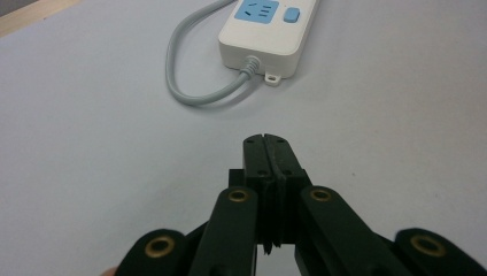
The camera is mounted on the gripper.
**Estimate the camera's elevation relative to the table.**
The camera is at 17.1 centimeters.

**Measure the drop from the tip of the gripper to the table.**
The drop is 6.8 centimeters.

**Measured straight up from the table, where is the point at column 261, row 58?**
It's 2.3 centimeters up.

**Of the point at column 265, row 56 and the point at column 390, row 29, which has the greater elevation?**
The point at column 265, row 56 is higher.

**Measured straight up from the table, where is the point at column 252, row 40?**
It's 3.0 centimeters up.

